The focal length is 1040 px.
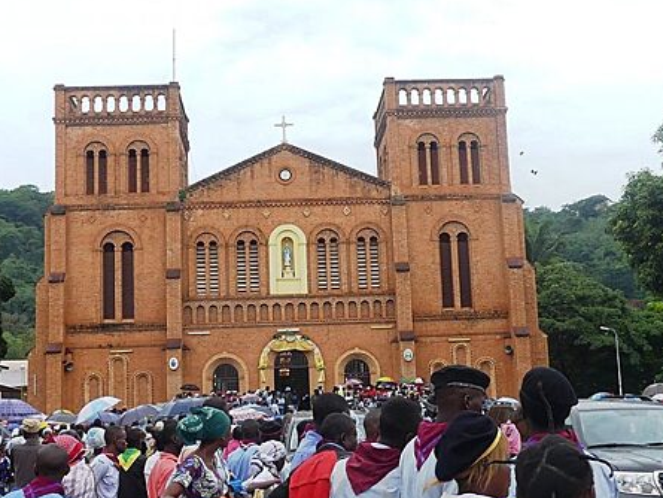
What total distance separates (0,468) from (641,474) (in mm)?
5877

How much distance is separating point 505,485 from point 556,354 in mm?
49827

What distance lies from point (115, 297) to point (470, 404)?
115ft

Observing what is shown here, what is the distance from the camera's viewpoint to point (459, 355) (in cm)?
3846

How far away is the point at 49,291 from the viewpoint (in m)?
38.1

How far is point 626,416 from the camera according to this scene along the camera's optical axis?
410 inches

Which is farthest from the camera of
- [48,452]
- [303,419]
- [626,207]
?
[626,207]

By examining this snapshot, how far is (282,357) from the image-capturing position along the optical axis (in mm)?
38171

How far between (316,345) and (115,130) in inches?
436

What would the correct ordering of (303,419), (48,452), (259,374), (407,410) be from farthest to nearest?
1. (259,374)
2. (303,419)
3. (48,452)
4. (407,410)

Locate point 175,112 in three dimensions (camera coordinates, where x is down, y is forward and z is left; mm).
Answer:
(-5152, 39220, 5913)

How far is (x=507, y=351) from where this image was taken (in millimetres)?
38631

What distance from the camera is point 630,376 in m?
52.2

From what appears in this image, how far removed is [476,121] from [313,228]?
744 cm

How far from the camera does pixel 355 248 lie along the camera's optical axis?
39257 millimetres

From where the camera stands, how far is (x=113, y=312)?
38.7 m

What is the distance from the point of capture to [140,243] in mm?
38861

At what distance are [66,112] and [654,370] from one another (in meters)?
31.3

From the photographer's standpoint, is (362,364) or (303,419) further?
(362,364)

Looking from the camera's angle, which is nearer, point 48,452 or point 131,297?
point 48,452

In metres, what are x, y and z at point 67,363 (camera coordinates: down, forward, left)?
(4.17, 37.93, 9.65)

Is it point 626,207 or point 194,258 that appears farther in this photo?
point 194,258

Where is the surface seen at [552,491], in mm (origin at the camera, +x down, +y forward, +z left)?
(760, 3263, -692)
